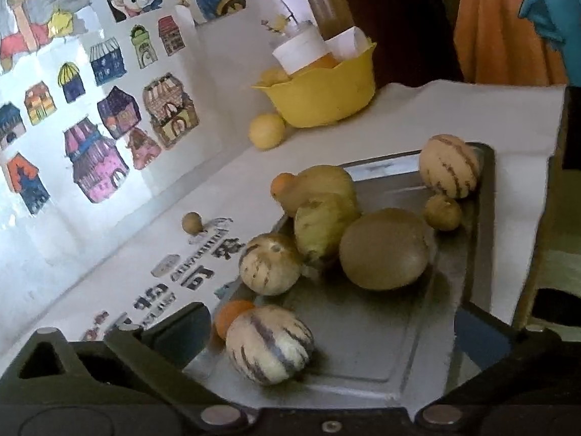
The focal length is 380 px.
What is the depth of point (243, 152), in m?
0.639
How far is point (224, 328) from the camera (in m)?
0.257
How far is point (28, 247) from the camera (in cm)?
38.2
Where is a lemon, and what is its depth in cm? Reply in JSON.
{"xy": [268, 130], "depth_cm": 59.3}
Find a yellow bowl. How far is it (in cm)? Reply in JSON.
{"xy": [323, 89], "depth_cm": 54.2}
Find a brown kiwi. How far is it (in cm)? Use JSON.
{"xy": [384, 256], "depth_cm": 23.7}
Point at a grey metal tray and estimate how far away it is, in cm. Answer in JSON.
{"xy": [429, 352], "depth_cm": 20.3}
